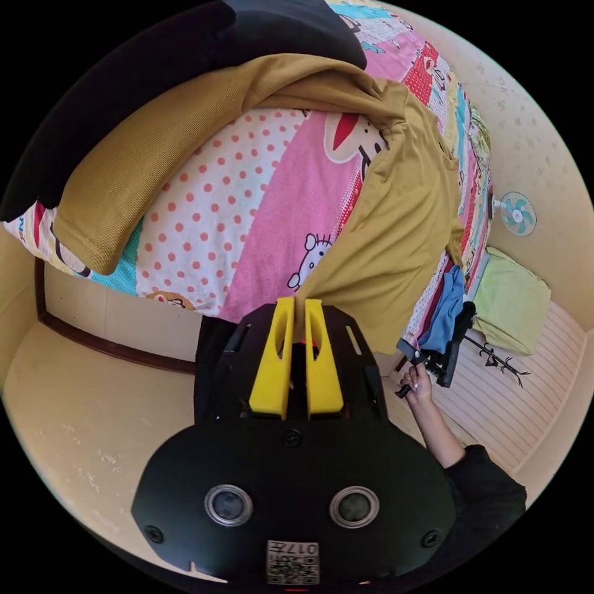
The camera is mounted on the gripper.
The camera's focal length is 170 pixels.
Pixel 346,169 and pixel 209,262: distance, in millimetres? Approximately 238 mm.
Could you work out the distance between pixel 312,245 and pixel 255,274, in millimetres? About 88 mm.
Estimate how far pixel 359,150 lies from pixel 288,236 in the physical scene. Use millimetres. 198 mm or so.
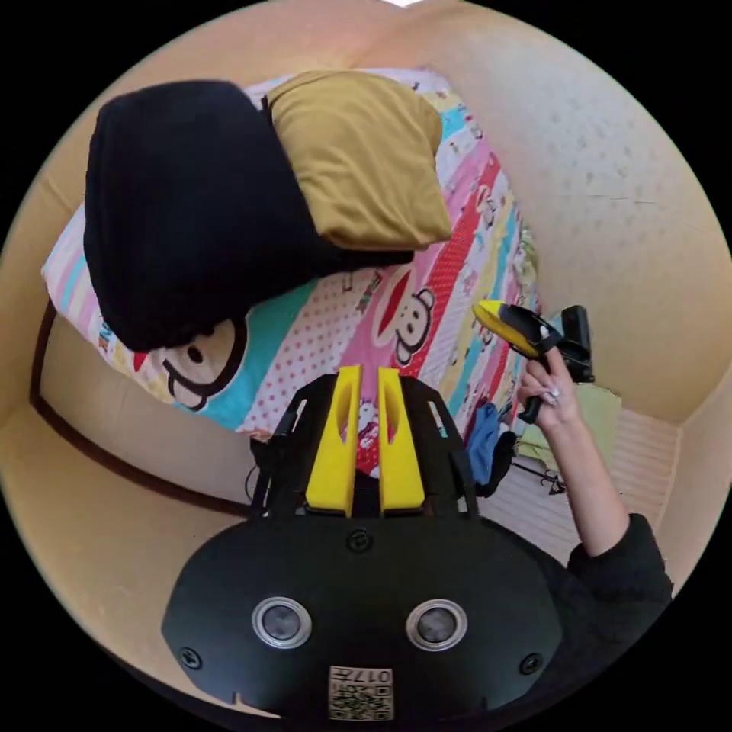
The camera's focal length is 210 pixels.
Pixel 444,390 and pixel 476,406: distance, in millimetres? Approximately 331 mm.
Could you work out the distance between pixel 434,323 and pixel 201,410, in millimetres? About 578 mm.
Estimate how far pixel 537,455 lies from pixel 303,290 in the physical scene. Use millimetres. 3029 mm or so.
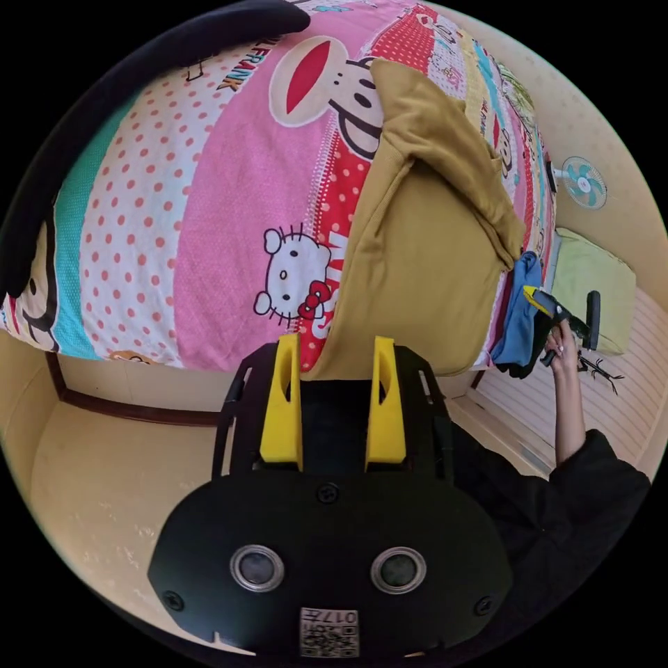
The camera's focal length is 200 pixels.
Pixel 242,196 and pixel 252,306: distance, in millimetres? Approximately 102 mm.
Could you work out the distance between pixel 205,460 and pixel 396,451, in millimetres? About 995 mm.
Estimate how far pixel 462,342 lies from pixel 473,385 in the physical scene. Use millimetres. 2698 mm or so.
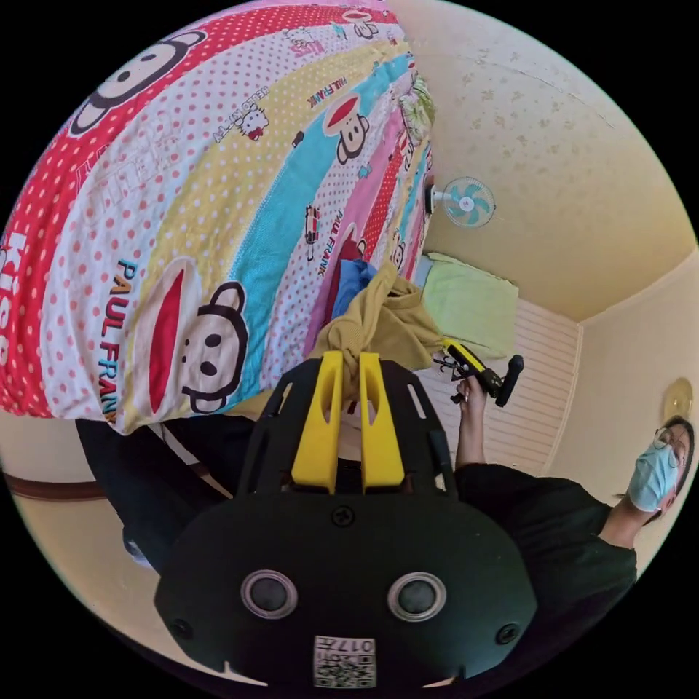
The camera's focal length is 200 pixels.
Pixel 502,279 and pixel 534,411: distance, in millimetres? Approximately 1799 mm.
Could you work out the distance between pixel 448,373 and pixel 228,198, in millimetres? About 2716 mm.
Estimate how far pixel 189,243 lies from pixel 269,270 in the physical scene. Use millimetres. 149 mm or so.
